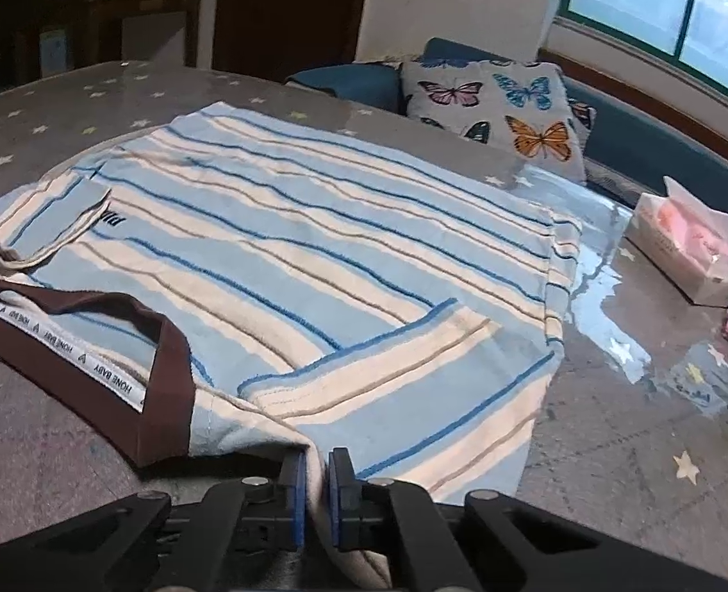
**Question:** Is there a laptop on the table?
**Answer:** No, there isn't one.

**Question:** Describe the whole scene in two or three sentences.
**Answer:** A light blue and cream striped shirt lies on a grey table decorated with stars, and black gripper jaws at the bottom hold part of its edge. A box with pink and white tissues sits on the table at the right. Behind the table are a blue seat with a butterfly-print cushion and part of a window with a green frame.

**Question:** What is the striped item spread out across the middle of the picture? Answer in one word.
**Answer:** Shirt

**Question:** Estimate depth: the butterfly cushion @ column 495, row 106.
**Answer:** 142.6 cm

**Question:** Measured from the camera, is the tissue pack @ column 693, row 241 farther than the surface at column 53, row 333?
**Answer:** yes

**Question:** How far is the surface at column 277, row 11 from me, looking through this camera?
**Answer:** 221.7 cm

